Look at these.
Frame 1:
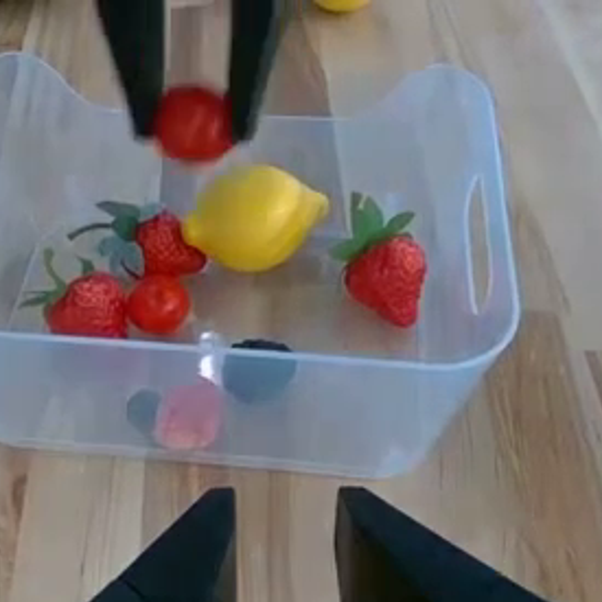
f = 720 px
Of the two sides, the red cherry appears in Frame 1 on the left.
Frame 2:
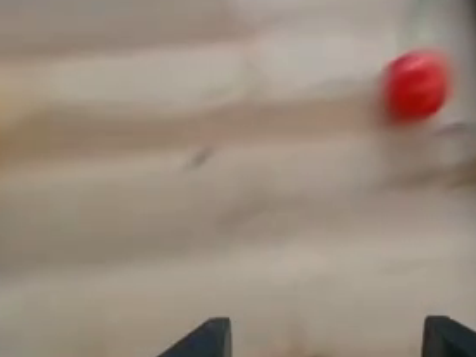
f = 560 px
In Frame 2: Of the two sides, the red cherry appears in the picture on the right.
